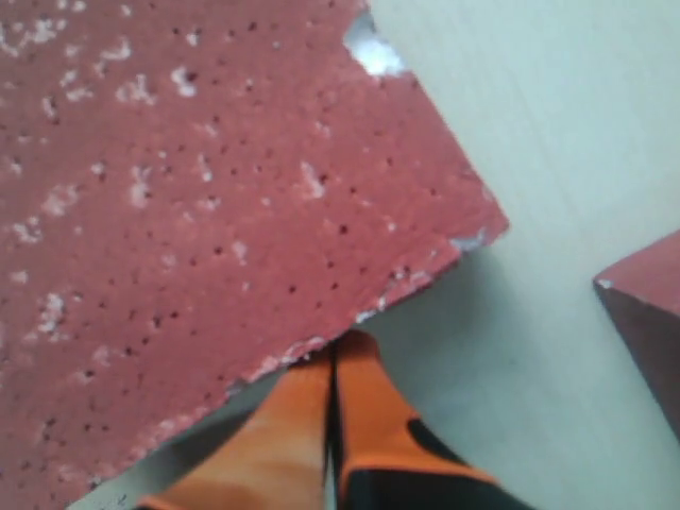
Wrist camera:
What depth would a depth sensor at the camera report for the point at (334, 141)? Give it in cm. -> 10.1 centimetres.
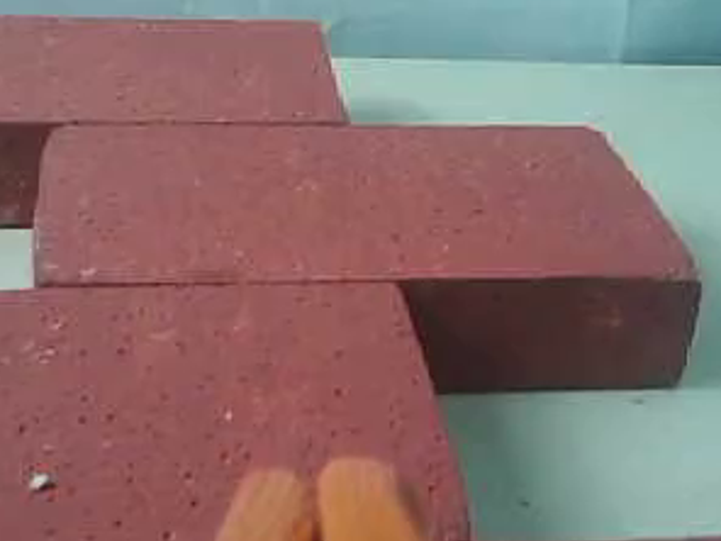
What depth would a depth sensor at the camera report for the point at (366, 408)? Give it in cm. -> 35.1 centimetres.
